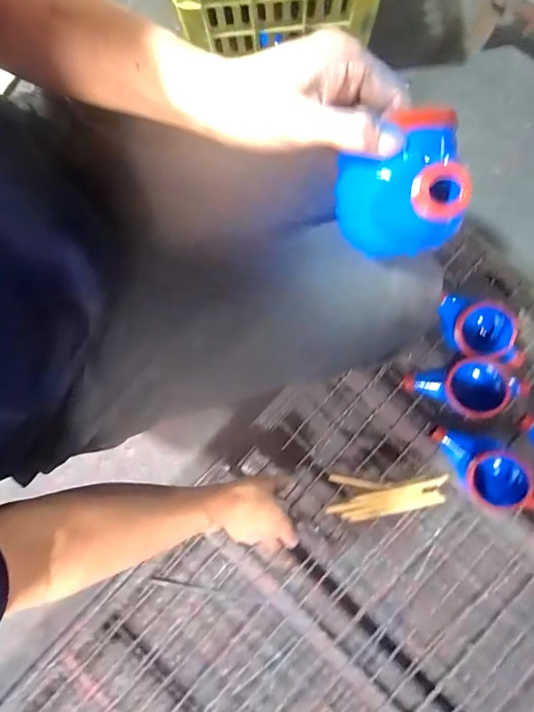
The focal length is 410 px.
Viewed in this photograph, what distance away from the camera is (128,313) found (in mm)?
379

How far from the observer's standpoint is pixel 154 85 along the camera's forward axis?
239 mm

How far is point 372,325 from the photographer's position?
13.71 inches

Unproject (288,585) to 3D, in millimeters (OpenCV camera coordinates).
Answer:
(33, 346, 687)

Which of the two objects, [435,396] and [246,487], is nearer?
[246,487]

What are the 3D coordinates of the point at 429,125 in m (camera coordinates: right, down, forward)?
(0.093, -0.134, 0.226)

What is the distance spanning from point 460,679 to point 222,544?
39.5cm

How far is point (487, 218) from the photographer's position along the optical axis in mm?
753

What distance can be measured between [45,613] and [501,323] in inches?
35.59

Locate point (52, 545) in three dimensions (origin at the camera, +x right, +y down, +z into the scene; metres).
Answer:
(-0.180, 0.155, 0.364)

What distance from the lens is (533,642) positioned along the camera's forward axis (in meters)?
0.68

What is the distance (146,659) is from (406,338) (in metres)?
0.64

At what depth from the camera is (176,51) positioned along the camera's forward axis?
0.23 meters

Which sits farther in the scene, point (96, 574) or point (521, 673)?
point (521, 673)

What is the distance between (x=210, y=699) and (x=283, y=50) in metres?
0.82

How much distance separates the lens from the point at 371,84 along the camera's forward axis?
21.8cm

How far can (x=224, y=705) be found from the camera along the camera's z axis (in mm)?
671

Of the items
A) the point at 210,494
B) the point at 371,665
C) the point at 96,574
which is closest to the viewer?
the point at 96,574

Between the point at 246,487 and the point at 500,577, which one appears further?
the point at 500,577

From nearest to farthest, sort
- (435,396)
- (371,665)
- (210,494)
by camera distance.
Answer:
(210,494) → (435,396) → (371,665)

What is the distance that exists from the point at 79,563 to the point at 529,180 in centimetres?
90.0

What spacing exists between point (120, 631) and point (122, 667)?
5.1 centimetres

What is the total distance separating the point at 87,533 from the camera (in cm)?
39.2
